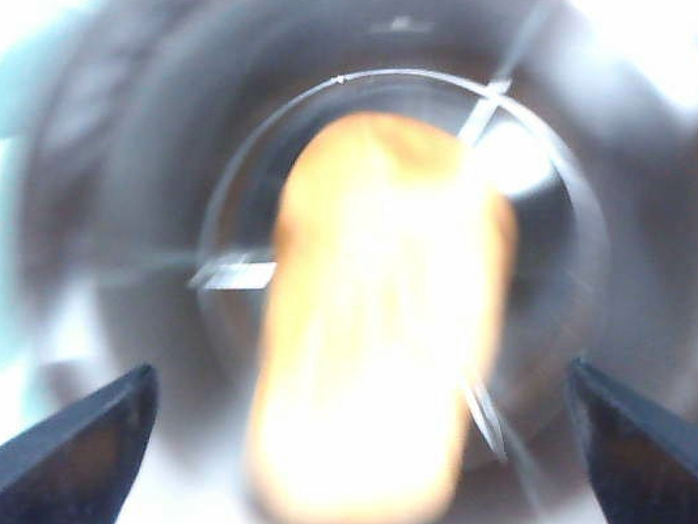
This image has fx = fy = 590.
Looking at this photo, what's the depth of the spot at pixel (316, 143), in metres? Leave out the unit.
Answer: 0.129
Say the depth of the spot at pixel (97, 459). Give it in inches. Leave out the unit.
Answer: 4.0
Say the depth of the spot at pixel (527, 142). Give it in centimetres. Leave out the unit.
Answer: 21.4
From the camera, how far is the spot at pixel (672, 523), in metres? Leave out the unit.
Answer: 0.088
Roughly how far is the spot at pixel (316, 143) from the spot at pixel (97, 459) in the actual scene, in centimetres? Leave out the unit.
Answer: 7.4
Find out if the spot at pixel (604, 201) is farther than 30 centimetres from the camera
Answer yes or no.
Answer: no
